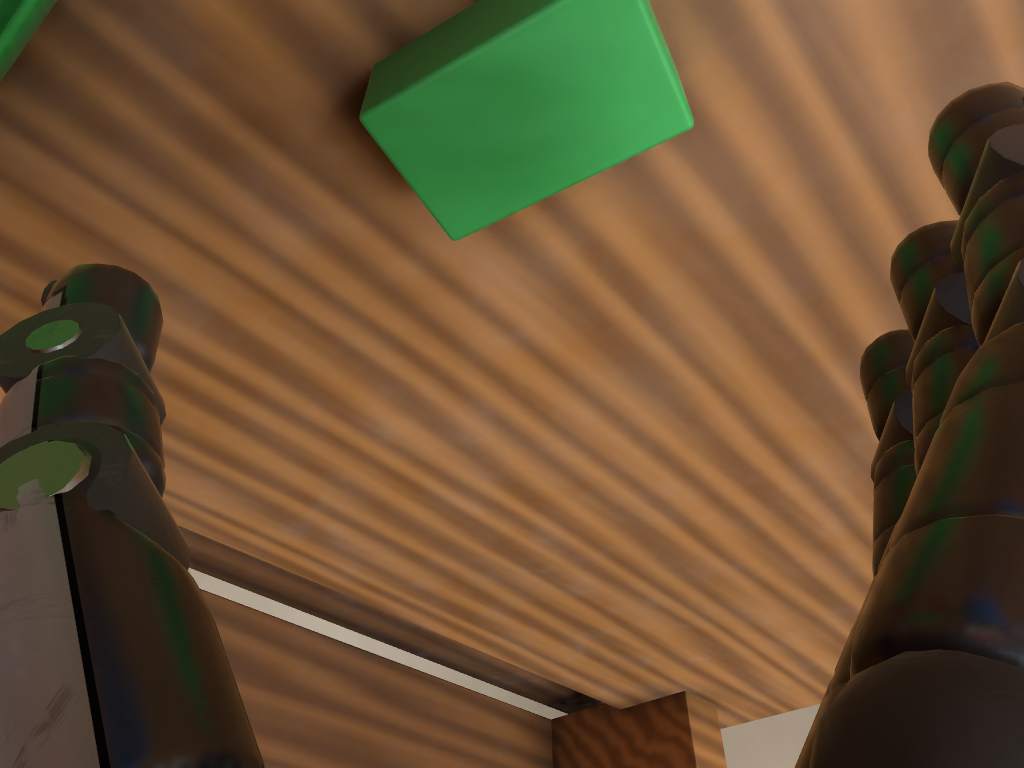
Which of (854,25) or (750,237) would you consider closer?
(854,25)

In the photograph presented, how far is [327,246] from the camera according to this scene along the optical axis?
280 millimetres

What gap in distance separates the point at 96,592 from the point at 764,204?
0.248 m

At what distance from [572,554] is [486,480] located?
0.094m

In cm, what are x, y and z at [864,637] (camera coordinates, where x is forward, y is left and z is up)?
(5.1, -2.4, -1.8)

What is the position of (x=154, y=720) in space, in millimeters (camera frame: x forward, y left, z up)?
(65, 32, -30)

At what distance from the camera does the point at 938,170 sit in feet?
0.366

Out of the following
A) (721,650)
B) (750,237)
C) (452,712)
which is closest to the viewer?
(750,237)

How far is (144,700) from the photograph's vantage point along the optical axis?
0.067m

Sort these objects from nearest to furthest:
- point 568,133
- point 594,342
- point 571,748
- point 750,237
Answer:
1. point 568,133
2. point 750,237
3. point 594,342
4. point 571,748

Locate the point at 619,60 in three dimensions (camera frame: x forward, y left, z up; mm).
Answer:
(193, -28, 85)

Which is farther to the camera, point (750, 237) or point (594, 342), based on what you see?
point (594, 342)

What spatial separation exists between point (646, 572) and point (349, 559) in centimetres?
18.8

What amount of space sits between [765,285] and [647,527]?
0.185 meters

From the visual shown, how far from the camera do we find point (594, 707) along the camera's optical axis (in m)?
0.678

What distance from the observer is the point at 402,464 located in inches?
15.10

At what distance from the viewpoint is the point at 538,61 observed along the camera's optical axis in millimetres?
193

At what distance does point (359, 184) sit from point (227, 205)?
50 mm

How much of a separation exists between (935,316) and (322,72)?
0.193 metres

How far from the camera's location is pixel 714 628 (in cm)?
53.2

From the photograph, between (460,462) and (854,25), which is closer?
(854,25)

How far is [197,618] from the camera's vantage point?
0.261 ft

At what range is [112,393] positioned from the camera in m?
0.105
